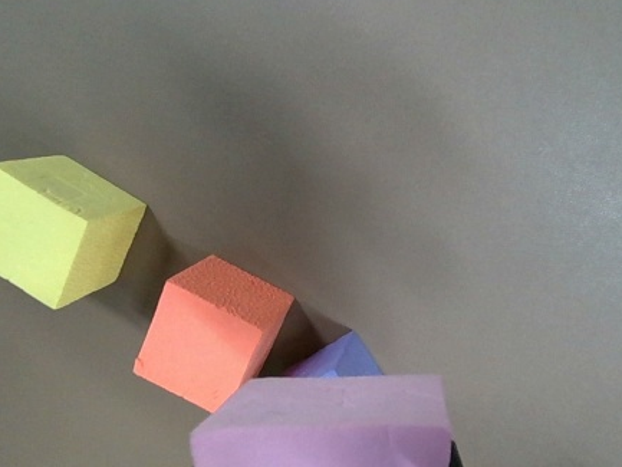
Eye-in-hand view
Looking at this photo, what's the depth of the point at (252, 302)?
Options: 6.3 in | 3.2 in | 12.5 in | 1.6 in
12.5 in

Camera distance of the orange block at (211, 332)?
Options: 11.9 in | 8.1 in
11.9 in

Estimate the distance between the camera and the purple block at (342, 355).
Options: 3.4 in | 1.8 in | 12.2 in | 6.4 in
12.2 in

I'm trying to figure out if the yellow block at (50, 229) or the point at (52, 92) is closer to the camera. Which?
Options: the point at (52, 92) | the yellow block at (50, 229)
the yellow block at (50, 229)

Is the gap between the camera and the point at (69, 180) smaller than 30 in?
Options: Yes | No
Yes

